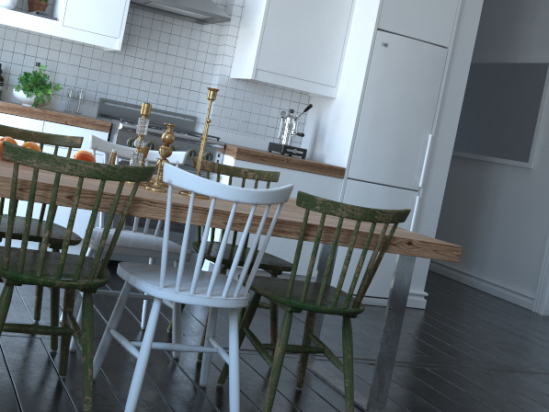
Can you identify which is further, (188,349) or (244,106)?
(244,106)

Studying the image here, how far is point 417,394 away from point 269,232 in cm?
135

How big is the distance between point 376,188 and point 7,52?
255 centimetres

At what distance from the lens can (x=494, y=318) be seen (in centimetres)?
601

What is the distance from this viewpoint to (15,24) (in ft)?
15.6

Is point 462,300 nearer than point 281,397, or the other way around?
point 281,397

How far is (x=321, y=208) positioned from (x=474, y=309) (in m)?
3.83

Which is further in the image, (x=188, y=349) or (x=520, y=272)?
(x=520, y=272)

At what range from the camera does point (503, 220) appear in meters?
7.21

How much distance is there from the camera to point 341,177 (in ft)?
17.4

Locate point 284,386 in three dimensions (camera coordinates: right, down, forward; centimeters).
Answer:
(4, 73, 334)

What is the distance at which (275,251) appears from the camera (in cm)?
519

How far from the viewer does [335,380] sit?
354 centimetres

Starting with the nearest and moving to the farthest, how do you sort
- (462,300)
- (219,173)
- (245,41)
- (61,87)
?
(219,173) → (61,87) → (245,41) → (462,300)

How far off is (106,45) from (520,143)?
152 inches

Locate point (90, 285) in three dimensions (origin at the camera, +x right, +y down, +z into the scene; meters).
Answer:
(-0.56, 0.24, 2.48)

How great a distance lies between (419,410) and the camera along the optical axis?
134 inches

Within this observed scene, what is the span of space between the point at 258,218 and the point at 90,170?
2.05 feet

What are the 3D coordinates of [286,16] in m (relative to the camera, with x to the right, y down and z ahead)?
(0.08, -1.26, 5.30)

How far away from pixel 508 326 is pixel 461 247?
2928mm

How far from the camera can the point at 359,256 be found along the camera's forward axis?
5422 millimetres

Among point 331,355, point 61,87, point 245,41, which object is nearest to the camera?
point 331,355

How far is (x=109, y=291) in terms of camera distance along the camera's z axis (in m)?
3.44
